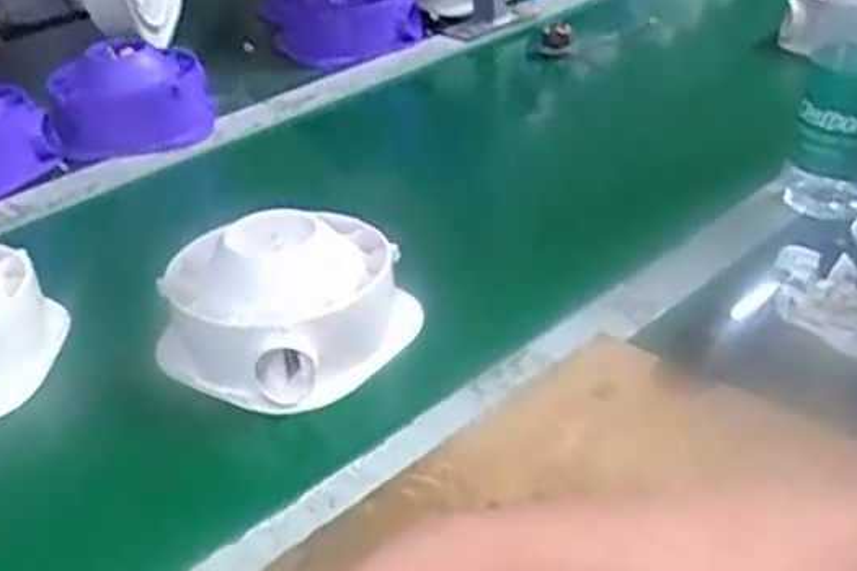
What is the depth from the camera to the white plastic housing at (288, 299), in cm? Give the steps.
Edge pixels: (168, 311), (424, 311)
True size parallel to the image plane ~ 14.3 cm
Size in the image = 424 - 168 = 256 px
Focal length ~ 990 px
Depth = focal length * true size / size in the image = 990 * 14.3 / 256 = 55.3 cm
